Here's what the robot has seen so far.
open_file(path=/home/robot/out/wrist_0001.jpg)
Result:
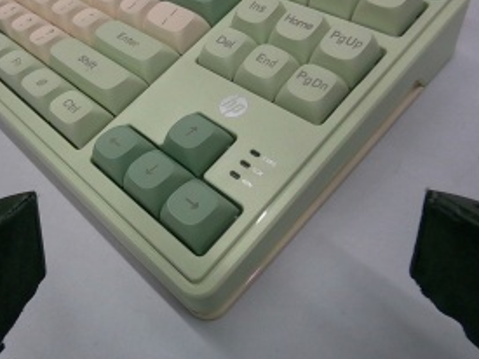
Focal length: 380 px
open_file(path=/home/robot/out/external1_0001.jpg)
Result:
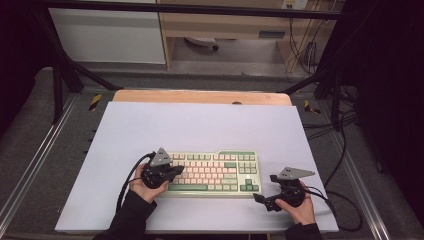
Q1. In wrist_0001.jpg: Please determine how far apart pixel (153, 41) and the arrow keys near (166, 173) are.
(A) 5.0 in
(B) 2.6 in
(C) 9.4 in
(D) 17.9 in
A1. (B)

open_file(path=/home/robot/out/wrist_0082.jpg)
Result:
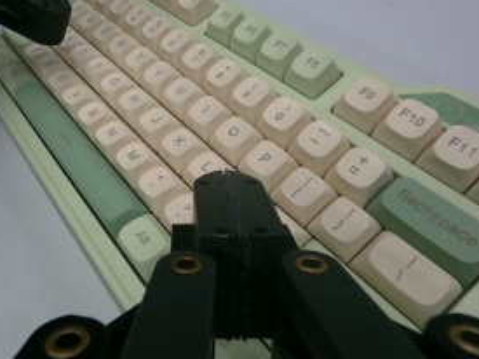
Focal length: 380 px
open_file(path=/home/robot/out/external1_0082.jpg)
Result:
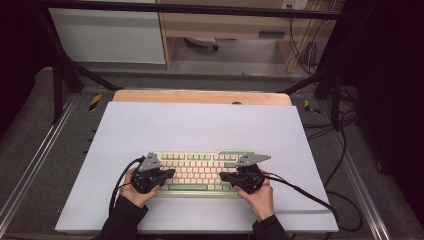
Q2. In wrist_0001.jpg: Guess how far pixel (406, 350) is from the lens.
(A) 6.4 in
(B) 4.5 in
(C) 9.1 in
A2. (B)

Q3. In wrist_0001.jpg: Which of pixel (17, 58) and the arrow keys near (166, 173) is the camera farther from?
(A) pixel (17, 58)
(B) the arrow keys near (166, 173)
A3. (A)

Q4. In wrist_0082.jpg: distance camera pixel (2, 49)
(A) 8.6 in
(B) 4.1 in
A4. (A)

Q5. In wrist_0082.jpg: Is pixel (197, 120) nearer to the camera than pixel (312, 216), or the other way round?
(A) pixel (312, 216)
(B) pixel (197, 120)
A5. (A)

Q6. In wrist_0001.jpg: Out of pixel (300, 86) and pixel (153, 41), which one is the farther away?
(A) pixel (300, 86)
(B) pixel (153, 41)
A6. (B)

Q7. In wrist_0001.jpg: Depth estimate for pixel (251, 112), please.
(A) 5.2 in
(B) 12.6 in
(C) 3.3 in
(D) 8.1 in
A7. (A)

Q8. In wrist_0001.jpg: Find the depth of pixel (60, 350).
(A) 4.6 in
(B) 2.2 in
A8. (A)

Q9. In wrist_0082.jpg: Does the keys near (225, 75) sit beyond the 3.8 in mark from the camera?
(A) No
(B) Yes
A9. (B)

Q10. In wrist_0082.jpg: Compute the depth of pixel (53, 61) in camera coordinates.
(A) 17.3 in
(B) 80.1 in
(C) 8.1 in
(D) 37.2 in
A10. (C)

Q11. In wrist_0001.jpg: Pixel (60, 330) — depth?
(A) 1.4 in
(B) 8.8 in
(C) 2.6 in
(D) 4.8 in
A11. (D)

